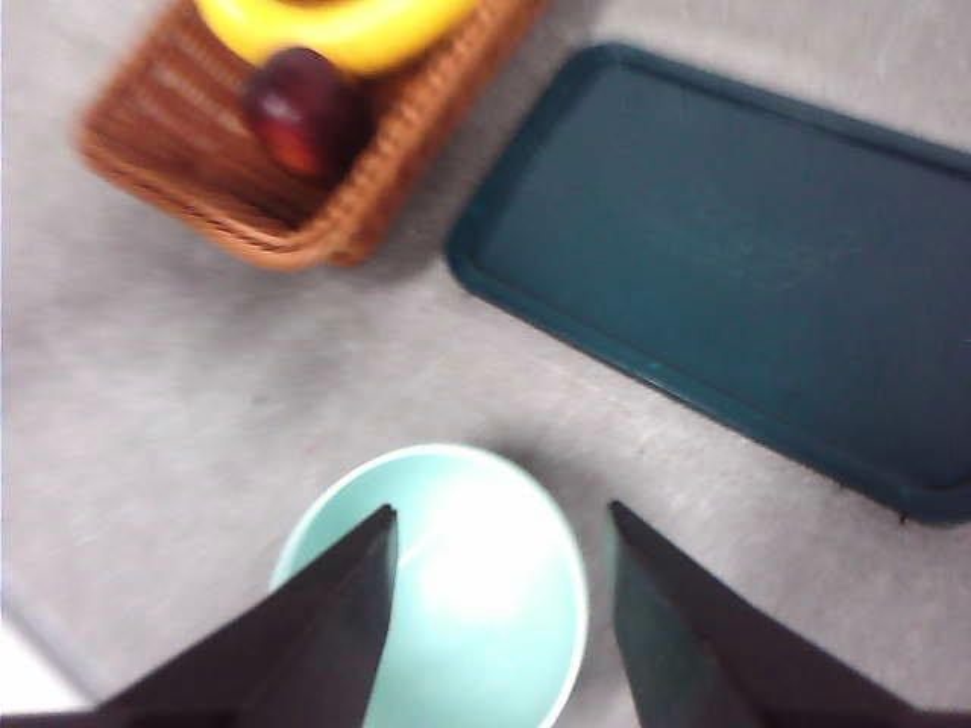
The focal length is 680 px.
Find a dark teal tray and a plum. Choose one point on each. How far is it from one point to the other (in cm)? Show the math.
Dark teal tray: at (753, 249), depth ≈ 31.9 cm
Plum: at (308, 112), depth ≈ 34.2 cm
Difference in the image plane ≈ 22.5 cm
Depth difference = 34.2 − 31.9 = 2.3 cm
Total distance = √(difference in the image plane² + depth difference²) = √(22.5² + 2.3²) = 22.6 cm
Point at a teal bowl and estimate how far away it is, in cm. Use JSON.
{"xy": [487, 633], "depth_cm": 29.1}
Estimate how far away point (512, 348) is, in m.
0.335
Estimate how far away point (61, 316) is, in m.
0.412
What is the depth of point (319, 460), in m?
0.338
